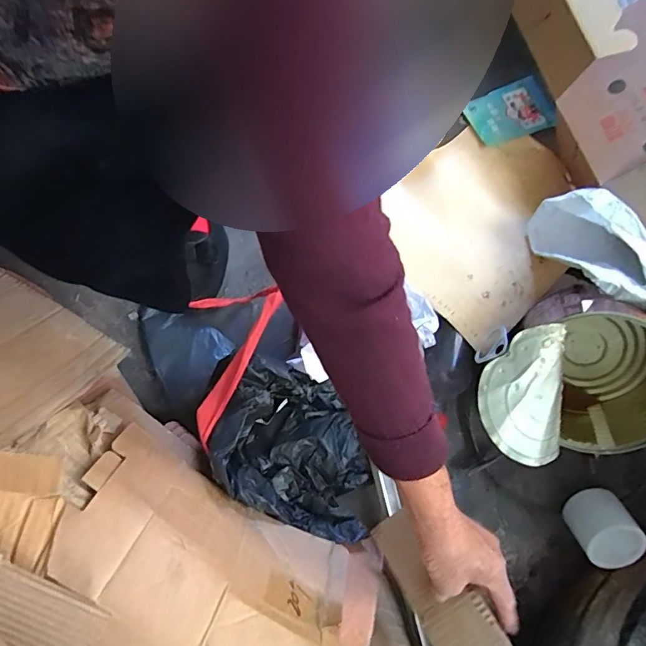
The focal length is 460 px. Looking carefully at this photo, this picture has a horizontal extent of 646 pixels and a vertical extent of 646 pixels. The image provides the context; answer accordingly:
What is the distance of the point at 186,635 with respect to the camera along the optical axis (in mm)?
369

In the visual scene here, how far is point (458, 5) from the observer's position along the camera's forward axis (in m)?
0.778

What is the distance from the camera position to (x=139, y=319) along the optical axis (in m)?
0.641

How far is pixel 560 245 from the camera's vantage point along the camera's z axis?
1.997ft

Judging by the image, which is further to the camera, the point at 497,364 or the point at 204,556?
the point at 497,364

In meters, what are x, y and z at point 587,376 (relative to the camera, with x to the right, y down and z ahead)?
(0.333, 0.067, 0.576)

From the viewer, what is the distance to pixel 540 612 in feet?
1.733

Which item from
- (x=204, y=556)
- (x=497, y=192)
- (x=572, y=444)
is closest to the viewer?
(x=204, y=556)

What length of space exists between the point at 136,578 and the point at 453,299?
1.466 feet

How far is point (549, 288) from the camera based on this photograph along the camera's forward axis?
611mm

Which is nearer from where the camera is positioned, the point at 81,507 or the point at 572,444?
the point at 81,507

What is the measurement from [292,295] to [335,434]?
287 mm

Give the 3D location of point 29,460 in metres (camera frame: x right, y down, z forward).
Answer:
(-0.205, 0.096, 0.318)

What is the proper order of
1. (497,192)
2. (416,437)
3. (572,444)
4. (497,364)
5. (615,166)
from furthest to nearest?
(497,192) → (615,166) → (572,444) → (497,364) → (416,437)

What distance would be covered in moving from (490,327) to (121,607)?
0.475m

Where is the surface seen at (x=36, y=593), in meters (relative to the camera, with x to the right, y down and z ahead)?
(-0.195, 0.185, 0.311)

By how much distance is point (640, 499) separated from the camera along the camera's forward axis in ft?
1.897

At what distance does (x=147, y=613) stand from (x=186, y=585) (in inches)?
1.35

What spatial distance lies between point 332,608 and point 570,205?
1.766 feet

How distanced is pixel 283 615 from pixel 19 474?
0.831 ft

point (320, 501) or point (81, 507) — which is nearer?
point (81, 507)

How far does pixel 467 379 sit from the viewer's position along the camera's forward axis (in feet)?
1.881

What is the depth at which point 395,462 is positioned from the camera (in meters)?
0.375
